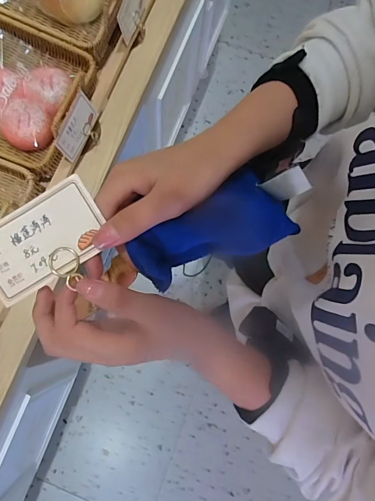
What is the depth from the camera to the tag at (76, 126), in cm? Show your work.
Edge pixels: (90, 101), (63, 155)
True span parallel to the image plane ≈ 9.1 cm
Span in pixels = √((90 - 63)² + (155 - 101)²) = 60 px
Focal length ≈ 360 px
Distance = focal length · true span / span in pixels = 360 · 9.1 / 60 = 54.6 cm
